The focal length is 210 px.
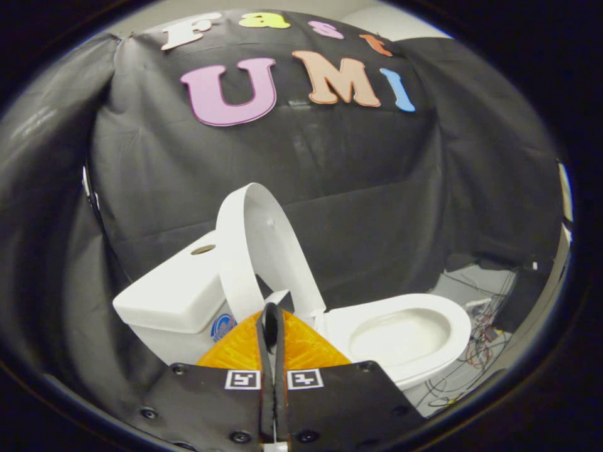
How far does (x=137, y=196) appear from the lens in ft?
1.380

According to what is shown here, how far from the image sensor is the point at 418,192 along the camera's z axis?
2.825 feet

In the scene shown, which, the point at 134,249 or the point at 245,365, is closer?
the point at 245,365

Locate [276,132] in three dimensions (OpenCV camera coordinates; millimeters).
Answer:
(-68, -322, 552)

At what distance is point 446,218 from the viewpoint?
0.958m

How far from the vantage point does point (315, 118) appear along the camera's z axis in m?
0.583

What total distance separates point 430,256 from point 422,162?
540 mm

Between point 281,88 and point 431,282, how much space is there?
1273mm

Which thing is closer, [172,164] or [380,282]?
[172,164]

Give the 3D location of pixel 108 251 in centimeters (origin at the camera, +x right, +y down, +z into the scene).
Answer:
(-52.7, 7.5, 37.9)

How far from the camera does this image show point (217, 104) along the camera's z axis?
1.512ft

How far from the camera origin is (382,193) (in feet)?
2.509

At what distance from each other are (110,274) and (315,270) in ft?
2.112

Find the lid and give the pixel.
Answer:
(259, 250)

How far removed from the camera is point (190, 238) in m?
0.501

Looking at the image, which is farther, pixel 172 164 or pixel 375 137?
pixel 375 137

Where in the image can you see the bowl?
(403, 330)

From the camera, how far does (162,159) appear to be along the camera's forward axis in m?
0.435

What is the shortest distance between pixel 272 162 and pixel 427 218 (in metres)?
0.788
